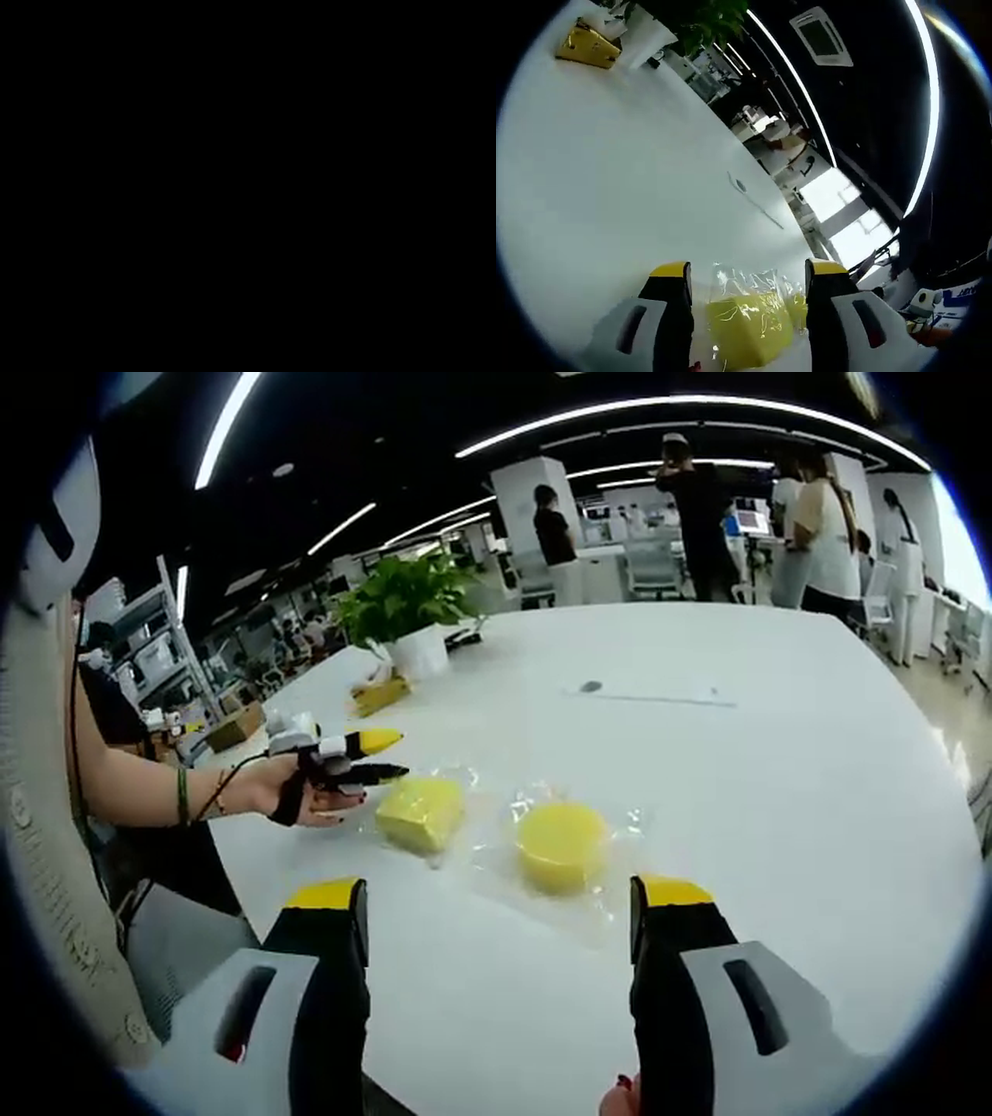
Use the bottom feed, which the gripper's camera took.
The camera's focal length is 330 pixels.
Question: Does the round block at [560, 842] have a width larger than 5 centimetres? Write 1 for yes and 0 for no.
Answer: 1

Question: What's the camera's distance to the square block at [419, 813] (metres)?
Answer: It's roughly 0.338 metres from the lens.

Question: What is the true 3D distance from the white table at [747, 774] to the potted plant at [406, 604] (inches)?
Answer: The distance is about 28.2 inches.

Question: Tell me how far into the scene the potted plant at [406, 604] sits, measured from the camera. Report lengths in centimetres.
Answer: Depth: 68.3 centimetres.

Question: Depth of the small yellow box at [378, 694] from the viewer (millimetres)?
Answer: I'd say 726 millimetres.

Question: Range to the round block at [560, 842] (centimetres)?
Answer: Close to 26.3 centimetres.

